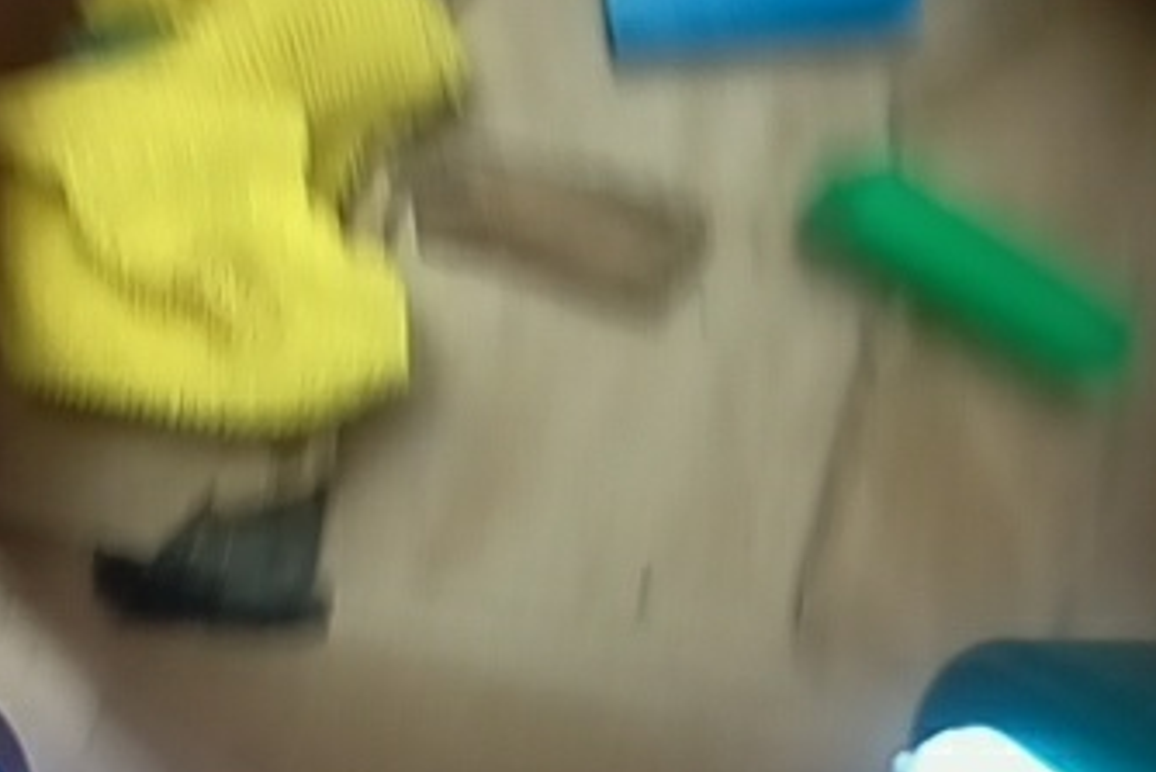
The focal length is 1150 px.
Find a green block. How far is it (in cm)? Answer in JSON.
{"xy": [967, 275], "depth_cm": 20.3}
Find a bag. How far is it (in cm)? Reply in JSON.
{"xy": [555, 510], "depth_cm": 23.7}
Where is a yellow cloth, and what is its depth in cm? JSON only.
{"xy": [209, 167], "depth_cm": 18.6}
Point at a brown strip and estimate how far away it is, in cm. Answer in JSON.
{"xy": [569, 233], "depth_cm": 22.7}
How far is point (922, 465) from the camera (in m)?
0.23
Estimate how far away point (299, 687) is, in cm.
23.1
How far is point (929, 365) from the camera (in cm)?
22.9
